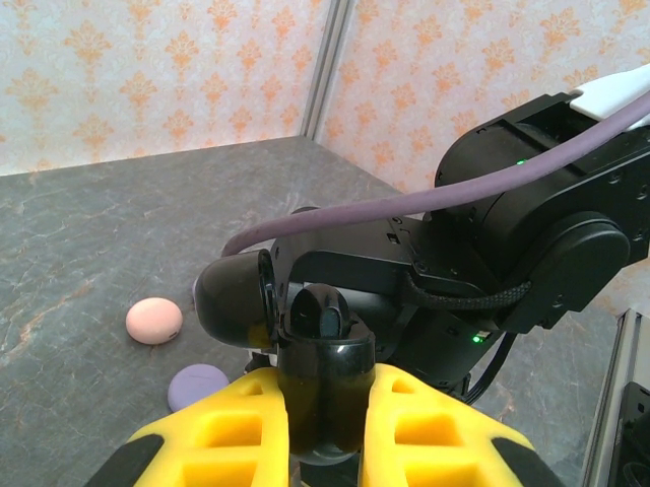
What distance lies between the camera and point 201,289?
82mm

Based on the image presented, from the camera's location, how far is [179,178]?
626 mm

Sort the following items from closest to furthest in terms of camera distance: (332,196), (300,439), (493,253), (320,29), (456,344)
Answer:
(300,439) → (493,253) → (456,344) → (332,196) → (320,29)

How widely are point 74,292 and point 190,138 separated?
0.422 metres

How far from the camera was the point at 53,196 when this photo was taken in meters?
0.505

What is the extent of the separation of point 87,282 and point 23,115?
0.928 feet

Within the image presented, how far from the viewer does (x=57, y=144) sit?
56.8cm

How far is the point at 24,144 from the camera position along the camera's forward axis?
1.766 feet

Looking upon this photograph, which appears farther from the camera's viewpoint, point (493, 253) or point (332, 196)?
point (332, 196)

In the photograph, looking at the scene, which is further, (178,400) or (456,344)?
(178,400)

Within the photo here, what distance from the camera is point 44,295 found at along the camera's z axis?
14.90 inches

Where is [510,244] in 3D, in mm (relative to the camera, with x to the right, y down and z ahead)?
(73, 0, 152)

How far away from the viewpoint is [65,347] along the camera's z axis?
0.341 meters

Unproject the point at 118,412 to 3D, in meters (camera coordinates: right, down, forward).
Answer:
(-0.157, 0.131, 0.309)

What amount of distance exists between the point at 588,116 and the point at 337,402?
0.549ft

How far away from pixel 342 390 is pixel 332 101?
912 millimetres

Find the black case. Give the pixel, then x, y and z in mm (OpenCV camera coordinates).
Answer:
[320, 386], at (0, 26, 74)

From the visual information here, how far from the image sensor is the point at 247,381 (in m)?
0.080
